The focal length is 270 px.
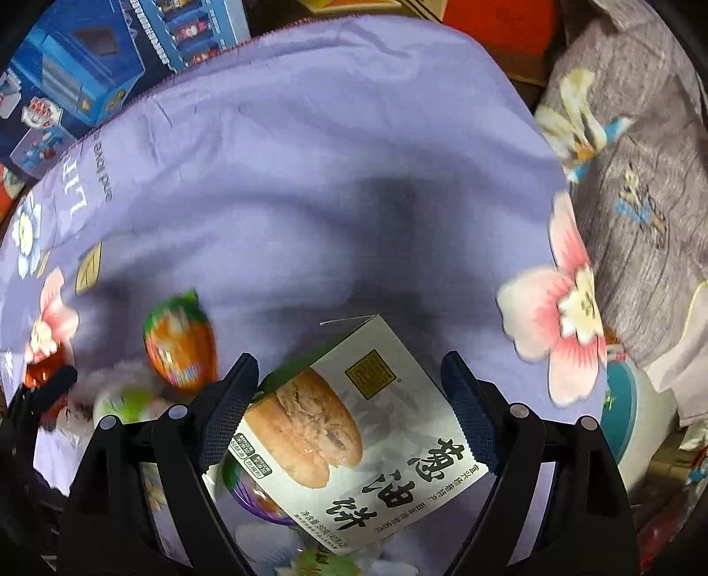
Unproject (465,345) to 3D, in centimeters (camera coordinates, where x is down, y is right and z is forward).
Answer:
(3.8, 7.4, 16.1)

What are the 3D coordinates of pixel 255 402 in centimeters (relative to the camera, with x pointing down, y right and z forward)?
(4.9, -4.0, 10.3)

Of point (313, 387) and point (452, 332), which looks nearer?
point (313, 387)

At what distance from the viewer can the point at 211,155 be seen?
7.08 inches

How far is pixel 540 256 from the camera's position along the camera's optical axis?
15.4cm

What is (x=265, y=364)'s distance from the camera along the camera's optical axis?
163 millimetres

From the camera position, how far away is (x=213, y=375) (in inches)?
6.19

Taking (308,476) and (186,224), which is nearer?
(308,476)

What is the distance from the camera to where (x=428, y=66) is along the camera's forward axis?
0.17 meters

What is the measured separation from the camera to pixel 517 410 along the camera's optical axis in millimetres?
69

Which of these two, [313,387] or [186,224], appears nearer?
[313,387]

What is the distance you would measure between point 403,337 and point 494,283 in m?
0.07

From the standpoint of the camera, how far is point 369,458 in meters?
0.10

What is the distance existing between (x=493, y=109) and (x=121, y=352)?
14.25 inches

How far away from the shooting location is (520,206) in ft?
0.52

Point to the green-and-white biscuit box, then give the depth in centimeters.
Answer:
(354, 439), 9.8 centimeters

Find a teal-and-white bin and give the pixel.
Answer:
[637, 426]

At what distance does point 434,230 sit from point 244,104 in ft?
0.61

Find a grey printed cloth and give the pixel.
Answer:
(642, 200)

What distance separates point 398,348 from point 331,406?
3.5cm
